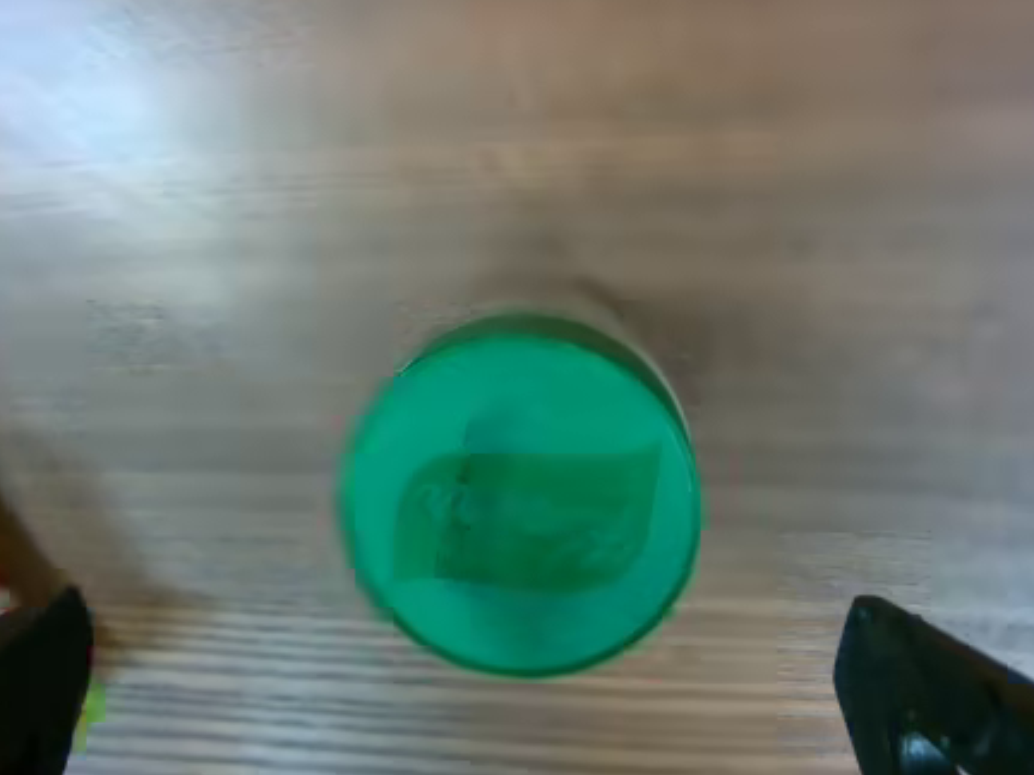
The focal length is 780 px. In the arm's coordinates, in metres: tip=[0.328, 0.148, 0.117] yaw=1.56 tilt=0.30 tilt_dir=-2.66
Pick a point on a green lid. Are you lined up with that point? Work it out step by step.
Green lid: pixel (521, 481)
Where the gripper would land: (497, 507)
Offset right in the image ≈ 0.004 m
Offset up in the image ≈ 0.005 m
Image right, in the arm's axes = (cos(yaw), sin(yaw)) = (cos(1.56), sin(1.56)) = (0.011, 1.000)
Image up, in the arm's axes = (-sin(yaw), cos(yaw)) = (-1.000, 0.011)
Move = offset right × image right + offset up × image up = 0.004 × (0.011, 1.000) + 0.005 × (-1.000, 0.011) = (-0.005, 0.004) m
New position = tip + move = (0.328, 0.148) + (-0.005, 0.004) = (0.323, 0.152) m
Distance to move = √((-0.005)² + 0.004²) = 0.006 m
Lined up (within 0.02 m)? 0.006 < 0.02, so yes
